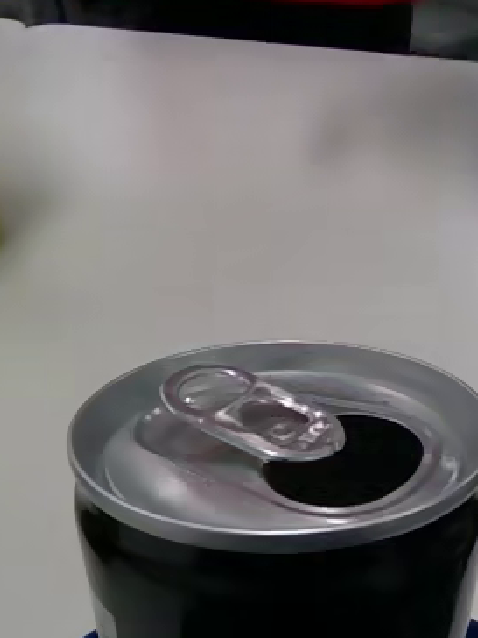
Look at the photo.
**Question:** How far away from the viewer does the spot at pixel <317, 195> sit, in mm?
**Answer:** Roughly 521 mm.

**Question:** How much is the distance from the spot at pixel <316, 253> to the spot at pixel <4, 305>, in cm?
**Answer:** The distance is about 19.3 cm.

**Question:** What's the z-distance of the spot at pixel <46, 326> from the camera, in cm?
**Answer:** Approximately 39.0 cm.

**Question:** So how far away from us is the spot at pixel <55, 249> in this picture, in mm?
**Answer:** Somewhere near 455 mm.

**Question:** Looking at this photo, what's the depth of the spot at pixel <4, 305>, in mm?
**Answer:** 407 mm or so.

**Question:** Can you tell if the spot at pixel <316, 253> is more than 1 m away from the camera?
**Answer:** No

